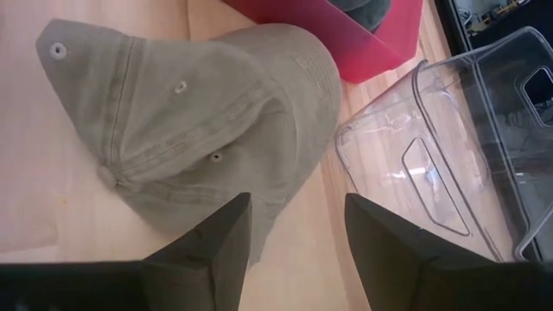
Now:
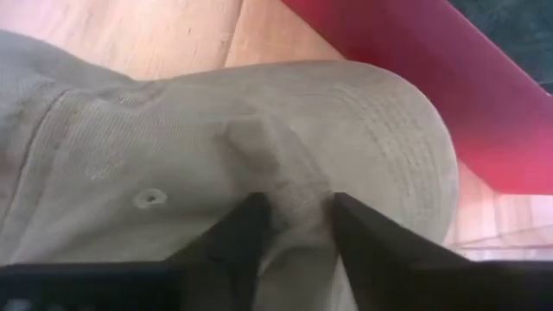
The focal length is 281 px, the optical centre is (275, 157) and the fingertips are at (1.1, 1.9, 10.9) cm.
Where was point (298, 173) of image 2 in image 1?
[264, 80]
